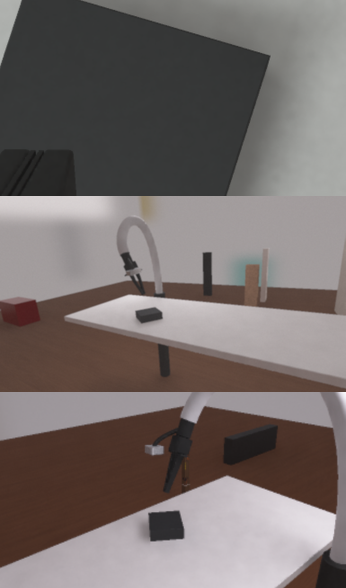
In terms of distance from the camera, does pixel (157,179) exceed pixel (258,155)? No
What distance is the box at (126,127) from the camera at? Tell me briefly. Somewhere near 20.9 cm.
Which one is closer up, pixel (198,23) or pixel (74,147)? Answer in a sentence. Pixel (74,147) is closer.
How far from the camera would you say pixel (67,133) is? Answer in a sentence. Its depth is about 21.3 cm.
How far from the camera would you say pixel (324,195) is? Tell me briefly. Close to 23.2 cm.
